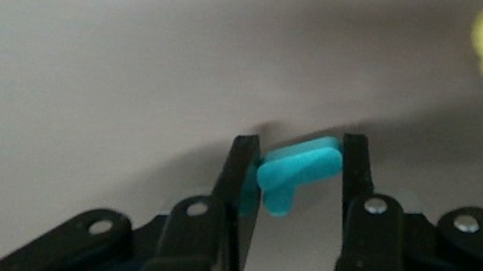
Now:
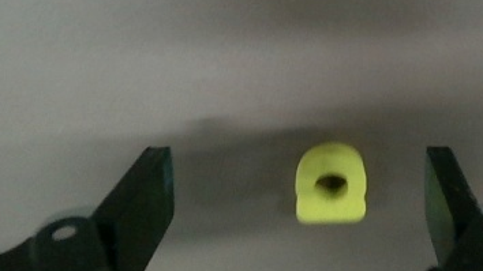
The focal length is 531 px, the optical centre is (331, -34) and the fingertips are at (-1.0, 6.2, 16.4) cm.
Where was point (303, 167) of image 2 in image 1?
[479, 27]
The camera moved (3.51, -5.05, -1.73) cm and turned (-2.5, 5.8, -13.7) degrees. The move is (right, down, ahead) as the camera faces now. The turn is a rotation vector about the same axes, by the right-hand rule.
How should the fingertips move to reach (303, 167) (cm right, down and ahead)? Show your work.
Match in image 1: (479, 27)
Lens distortion: small
With the camera's turn undone = (479, 27) rotated by (2.5, -5.8, 13.7) degrees = (407, 29)
Parallax in y = 29 - 167 = -138 px
Pixels from centre = 29 - (-34) = 63 px
Depth = (focal length * move down - pixels from centre * move ahead) / parallax = (531 * (-5.05) - 63 * (-1.73)) / (-138) = (-2681.55 - (-108.99)) / (-138) = -2572.56 / (-138) = 18.6 cm
Right of the camera = (x - centre x) * depth / focal length = (303 - 331) * 18.6 / 531 = -1.0 cm
Down from the camera = (y - centre y) * depth / focal length = (167 - (-34)) * 18.6 / 531 = 7.0 cm
Offset = (right, down, depth) - fingertips = (-1.0, 7.0, 18.6) - (-1.0, 6.2, 16.4) = (0.0, 0.8, 2.2) cm
Between the fingers? no
